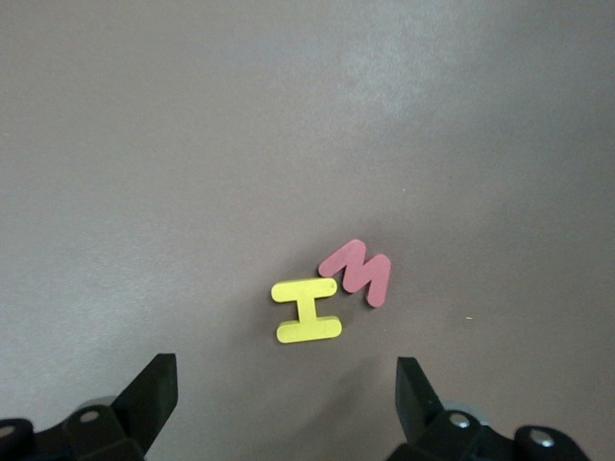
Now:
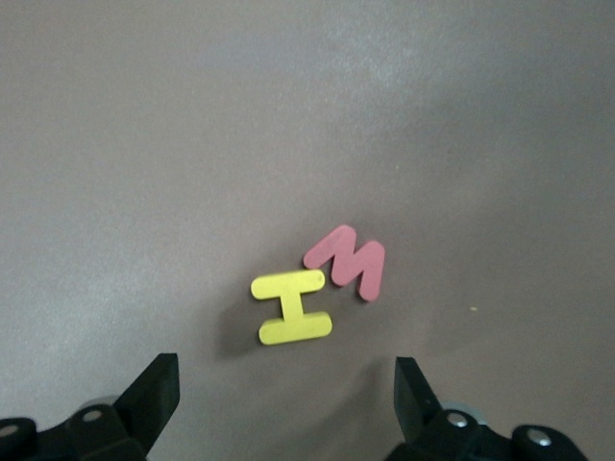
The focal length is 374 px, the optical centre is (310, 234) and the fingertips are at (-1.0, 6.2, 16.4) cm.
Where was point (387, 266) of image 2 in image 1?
[393, 277]
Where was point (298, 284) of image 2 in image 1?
[313, 290]
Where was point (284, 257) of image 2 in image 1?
[301, 266]
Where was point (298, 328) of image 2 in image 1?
[311, 330]
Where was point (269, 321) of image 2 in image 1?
[286, 322]
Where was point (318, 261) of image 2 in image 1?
[331, 270]
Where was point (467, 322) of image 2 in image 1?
[462, 329]
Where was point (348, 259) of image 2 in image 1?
[358, 270]
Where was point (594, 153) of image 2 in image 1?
[579, 182]
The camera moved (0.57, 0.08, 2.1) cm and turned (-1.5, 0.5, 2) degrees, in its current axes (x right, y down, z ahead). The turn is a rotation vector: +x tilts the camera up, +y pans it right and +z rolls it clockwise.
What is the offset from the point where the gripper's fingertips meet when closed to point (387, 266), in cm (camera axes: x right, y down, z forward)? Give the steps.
Match in image 1: (393, 277)
Lens distortion: small
Corrected for the turn = (393, 277) rotated by (1.5, -0.5, -2) degrees = (391, 264)
Parallax in x = 391 − 387 = 4 px, too small to triangulate
Depth by eye ≈ 16.6 cm
Right of the camera = (x − centre x) × depth ÷ focal length = (387 − 310) × 16.6 ÷ 374 = 3.4 cm
Down from the camera = (y − centre y) × depth ÷ focal length = (266 − 234) × 16.6 ÷ 374 = 1.4 cm
From the fingertips = (right, down, depth) − fingertips = (3.4, 1.4, 16.6) − (-1.0, 6.2, 16.4) = (4.4, -4.8, 0.2) cm
Between the fingers? no
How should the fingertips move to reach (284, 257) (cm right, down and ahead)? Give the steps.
Match in image 1: (301, 266)
Lens distortion: small
Corrected for the turn = (301, 266) rotated by (1.5, -0.5, -2) degrees = (299, 257)
Parallax in x = 299 − 284 = 15 px
Pixels from centre = 299 − 310 = -11 px
Depth = (focal length × move right − pixels from centre × move ahead) ÷ parallax = (374 × 0.57 − (-11) × 2.1) ÷ 15 = (213.18 − (-23.1)) ÷ 15 = 236.28 ÷ 15 = 15.8 cm
Right of the camera = (x − centre x) × depth ÷ focal length = (284 − 310) × 15.8 ÷ 374 = -1.1 cm
Down from the camera = (y − centre y) × depth ÷ focal length = (257 − 234) × 15.8 ÷ 374 = 1.0 cm
From the fingertips = (right, down, depth) − fingertips = (-1.1, 1.0, 15.8) − (-1.0, 6.2, 16.4) = (-0.1, -5.2, -0.6) cm
Between the fingers? no
